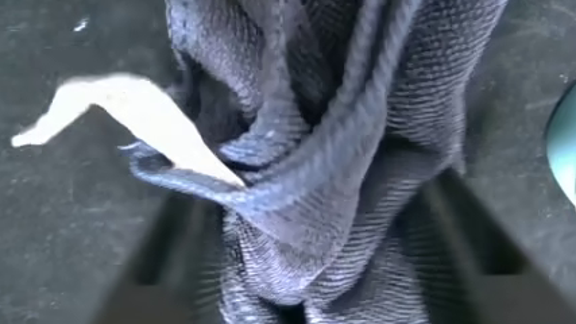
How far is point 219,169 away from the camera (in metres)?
0.084

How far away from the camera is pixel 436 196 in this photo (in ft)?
0.318

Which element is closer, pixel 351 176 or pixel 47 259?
pixel 351 176

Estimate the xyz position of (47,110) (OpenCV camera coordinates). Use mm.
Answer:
(-57, -12, 101)

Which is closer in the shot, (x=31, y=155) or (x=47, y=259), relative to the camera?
(x=31, y=155)

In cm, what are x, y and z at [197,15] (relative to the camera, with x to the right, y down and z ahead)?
(-1.7, -2.8, 8.3)

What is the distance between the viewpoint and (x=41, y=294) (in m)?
0.136

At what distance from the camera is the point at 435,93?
0.096 meters

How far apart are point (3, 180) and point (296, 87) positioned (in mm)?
81

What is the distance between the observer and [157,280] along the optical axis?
3.05 inches

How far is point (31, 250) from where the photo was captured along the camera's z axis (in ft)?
0.409

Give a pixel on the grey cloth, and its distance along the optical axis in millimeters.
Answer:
[306,68], 86 millimeters

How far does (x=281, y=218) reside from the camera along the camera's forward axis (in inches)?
3.47

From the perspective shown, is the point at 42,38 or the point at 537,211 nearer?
the point at 42,38

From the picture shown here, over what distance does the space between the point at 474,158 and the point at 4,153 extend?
0.142 m

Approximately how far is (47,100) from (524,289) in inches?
4.18

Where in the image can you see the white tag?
(118, 115)

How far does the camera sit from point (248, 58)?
0.085 metres

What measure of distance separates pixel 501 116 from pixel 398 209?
0.064 meters
